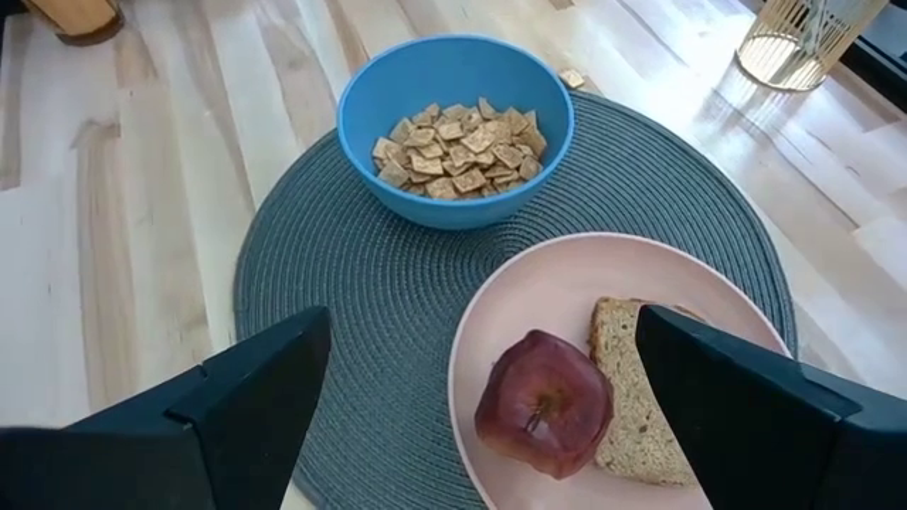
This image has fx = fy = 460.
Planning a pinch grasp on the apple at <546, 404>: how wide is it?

55 millimeters

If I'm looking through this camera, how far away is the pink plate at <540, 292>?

298 millimeters

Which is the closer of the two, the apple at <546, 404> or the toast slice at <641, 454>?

the apple

